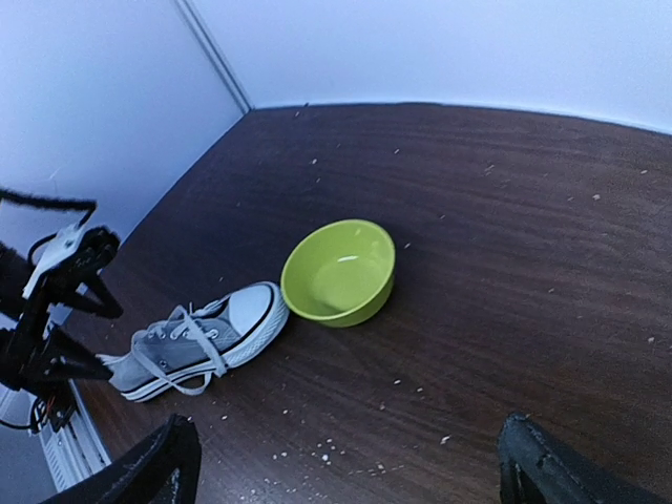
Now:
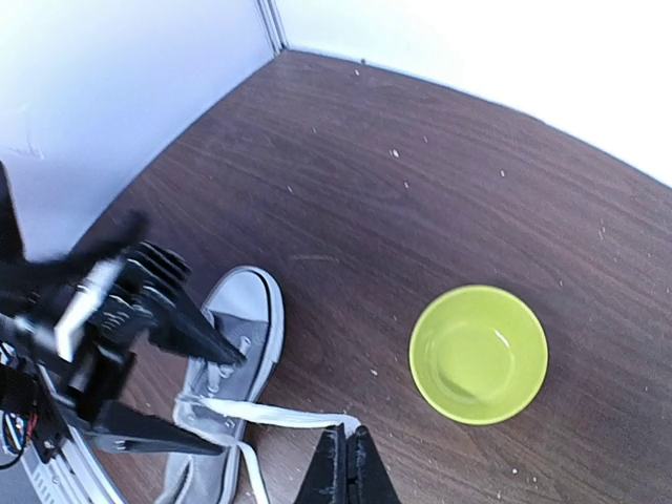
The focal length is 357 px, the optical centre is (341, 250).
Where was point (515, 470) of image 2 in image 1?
[397, 381]
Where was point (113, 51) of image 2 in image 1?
[113, 130]
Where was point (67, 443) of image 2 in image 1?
[74, 414]
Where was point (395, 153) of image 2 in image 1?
[314, 161]
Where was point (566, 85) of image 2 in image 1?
[445, 65]
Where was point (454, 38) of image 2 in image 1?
[354, 62]
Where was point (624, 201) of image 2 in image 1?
[516, 140]
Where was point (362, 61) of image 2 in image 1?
[306, 104]
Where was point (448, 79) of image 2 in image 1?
[364, 97]
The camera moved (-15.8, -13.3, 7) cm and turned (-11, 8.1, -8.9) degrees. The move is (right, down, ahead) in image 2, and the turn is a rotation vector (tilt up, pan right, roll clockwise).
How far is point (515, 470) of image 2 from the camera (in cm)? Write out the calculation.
In image 1: (397, 381)
Lens distortion: too large to triangulate
Estimated depth ~ 24.2 cm
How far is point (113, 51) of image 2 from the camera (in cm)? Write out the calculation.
In image 1: (113, 130)
Lens distortion: too large to triangulate
Estimated depth ~ 42.4 cm
